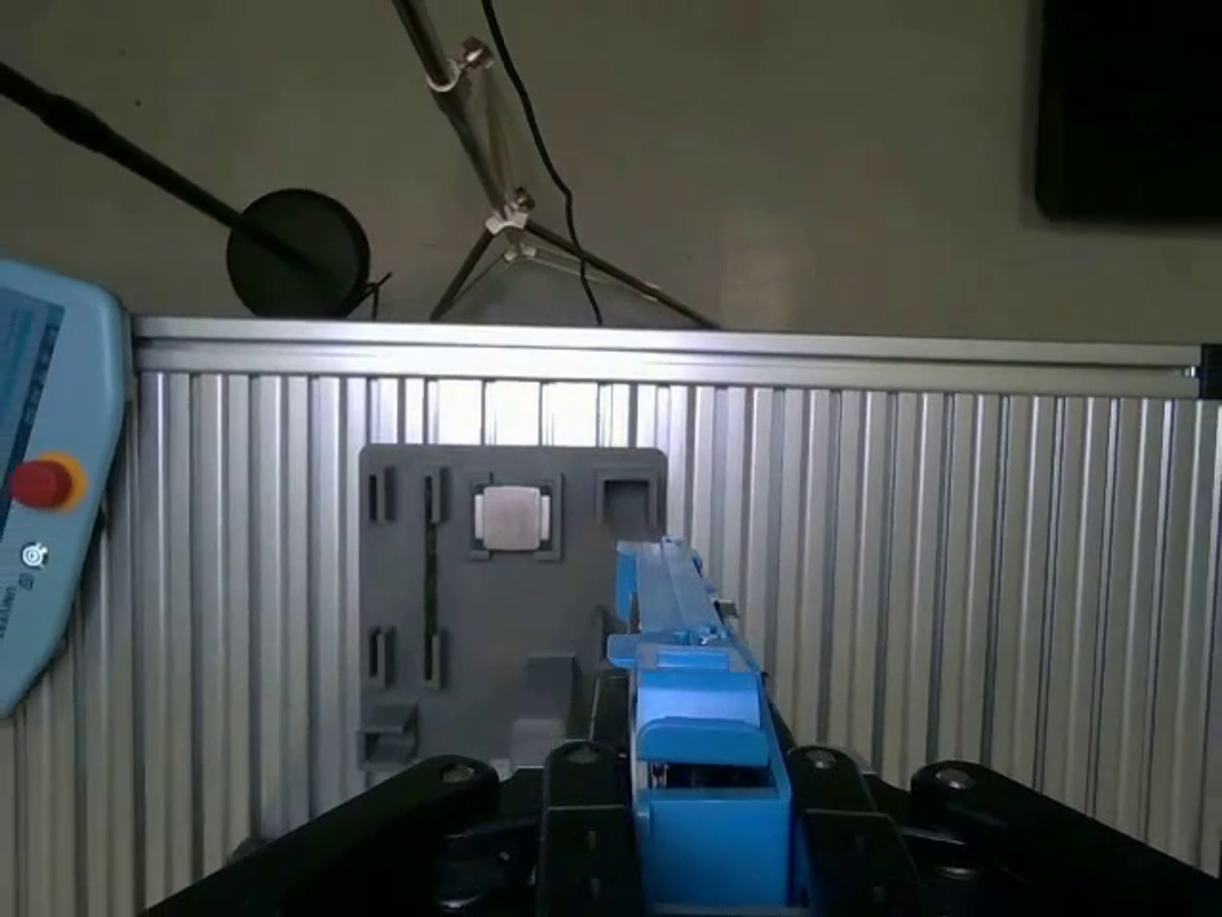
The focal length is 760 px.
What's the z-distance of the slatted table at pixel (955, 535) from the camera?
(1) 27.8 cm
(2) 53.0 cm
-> 2
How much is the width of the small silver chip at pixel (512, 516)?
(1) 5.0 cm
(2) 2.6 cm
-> 1
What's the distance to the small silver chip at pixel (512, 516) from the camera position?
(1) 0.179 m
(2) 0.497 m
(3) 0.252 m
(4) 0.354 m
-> 2
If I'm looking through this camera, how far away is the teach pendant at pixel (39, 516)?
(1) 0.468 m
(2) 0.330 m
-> 1
